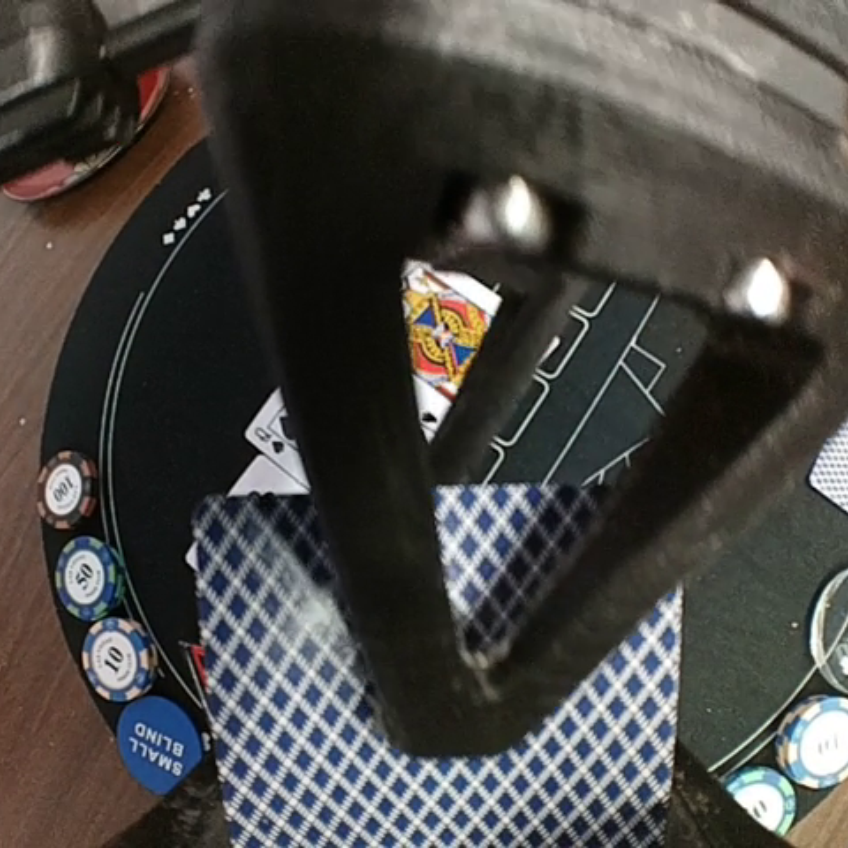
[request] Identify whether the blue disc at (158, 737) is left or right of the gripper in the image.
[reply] I'd say left.
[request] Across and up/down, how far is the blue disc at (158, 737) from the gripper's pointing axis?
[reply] The gripper should go 134 mm to the left and 133 mm down.
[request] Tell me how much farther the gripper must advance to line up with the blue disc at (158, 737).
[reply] I'd say 89 mm.
